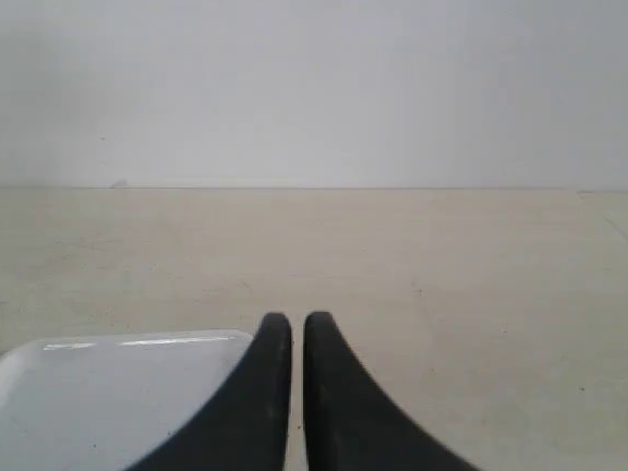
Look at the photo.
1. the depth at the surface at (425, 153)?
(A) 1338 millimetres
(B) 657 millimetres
(B) 657 millimetres
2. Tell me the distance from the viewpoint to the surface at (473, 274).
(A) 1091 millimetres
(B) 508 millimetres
(B) 508 millimetres
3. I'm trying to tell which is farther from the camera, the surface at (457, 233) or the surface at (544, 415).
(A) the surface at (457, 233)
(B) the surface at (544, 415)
(A) the surface at (457, 233)
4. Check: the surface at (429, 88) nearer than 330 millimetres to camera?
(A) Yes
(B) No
(B) No
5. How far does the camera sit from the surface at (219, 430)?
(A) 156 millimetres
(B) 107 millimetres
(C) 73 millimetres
(C) 73 millimetres
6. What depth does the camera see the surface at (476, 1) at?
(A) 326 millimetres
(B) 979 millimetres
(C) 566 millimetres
(C) 566 millimetres
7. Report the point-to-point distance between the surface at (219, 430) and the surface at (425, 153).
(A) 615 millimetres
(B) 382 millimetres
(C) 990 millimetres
(A) 615 millimetres
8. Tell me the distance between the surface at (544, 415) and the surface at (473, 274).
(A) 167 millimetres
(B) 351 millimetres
(A) 167 millimetres
